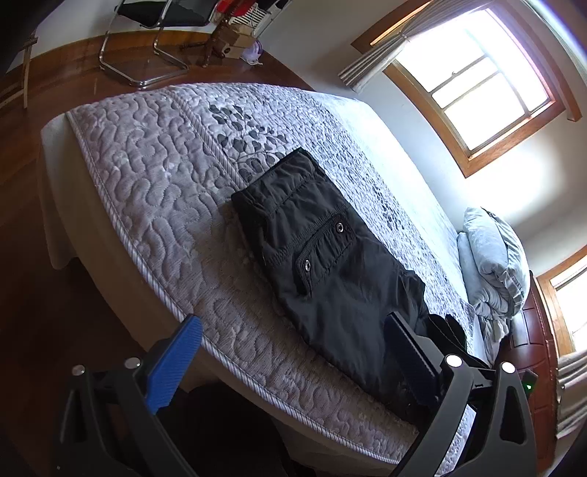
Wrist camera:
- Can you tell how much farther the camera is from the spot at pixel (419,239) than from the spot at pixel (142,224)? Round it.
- 0.51 metres, approximately.
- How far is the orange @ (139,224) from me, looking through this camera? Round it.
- I don't see an orange.
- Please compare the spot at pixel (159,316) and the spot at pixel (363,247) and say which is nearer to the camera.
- The spot at pixel (159,316).
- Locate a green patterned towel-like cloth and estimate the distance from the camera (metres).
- This image doesn't seem to have a green patterned towel-like cloth in it.
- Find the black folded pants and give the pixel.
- (330,264)
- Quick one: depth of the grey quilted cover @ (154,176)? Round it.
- 0.21 metres or so.
